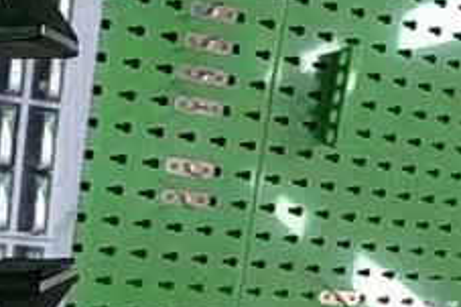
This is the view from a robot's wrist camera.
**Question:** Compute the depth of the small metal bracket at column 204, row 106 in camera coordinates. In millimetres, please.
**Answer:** 676

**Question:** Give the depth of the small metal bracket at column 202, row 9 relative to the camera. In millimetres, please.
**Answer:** 661

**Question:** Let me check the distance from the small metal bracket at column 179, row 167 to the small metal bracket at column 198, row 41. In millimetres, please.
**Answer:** 194

